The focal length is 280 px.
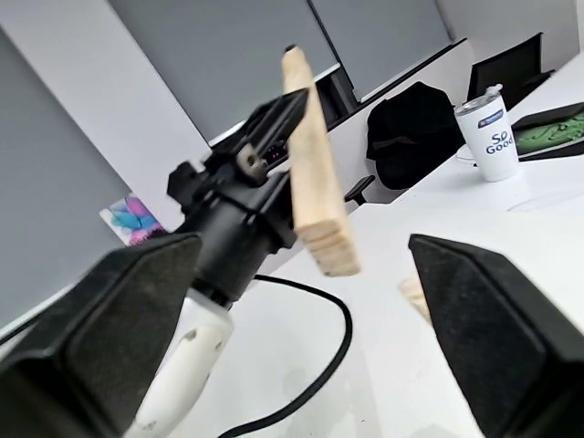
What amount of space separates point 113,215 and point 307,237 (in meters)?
1.678

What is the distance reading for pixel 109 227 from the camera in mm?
1500

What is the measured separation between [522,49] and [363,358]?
1978 mm

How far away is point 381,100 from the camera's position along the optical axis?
191.7 centimetres

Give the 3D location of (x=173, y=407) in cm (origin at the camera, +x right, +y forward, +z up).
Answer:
(-5.1, 11.5, -7.3)

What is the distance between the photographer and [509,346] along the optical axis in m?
0.055

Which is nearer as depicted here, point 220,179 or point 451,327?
point 451,327

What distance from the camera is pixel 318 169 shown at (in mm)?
148

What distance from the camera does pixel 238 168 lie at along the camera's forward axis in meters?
0.143

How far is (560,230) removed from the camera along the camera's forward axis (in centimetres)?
40.0

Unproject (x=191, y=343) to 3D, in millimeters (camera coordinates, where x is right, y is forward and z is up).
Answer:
(-45, 118, -47)

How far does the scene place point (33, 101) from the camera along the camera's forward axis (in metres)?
1.335

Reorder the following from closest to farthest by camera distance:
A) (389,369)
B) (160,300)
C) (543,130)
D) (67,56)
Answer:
(160,300)
(389,369)
(543,130)
(67,56)

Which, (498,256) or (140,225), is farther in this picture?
(140,225)

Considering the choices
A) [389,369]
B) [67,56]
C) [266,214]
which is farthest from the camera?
[67,56]

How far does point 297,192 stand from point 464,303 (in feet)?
0.301

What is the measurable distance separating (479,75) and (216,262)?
2186 millimetres

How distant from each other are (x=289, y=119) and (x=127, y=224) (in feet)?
5.339

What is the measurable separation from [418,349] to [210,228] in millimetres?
338

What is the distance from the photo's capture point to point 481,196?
59.3 centimetres

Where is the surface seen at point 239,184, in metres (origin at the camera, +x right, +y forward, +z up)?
(-0.030, 0.145, 0.025)

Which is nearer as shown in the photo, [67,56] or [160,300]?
[160,300]

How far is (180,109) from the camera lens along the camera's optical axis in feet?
4.952
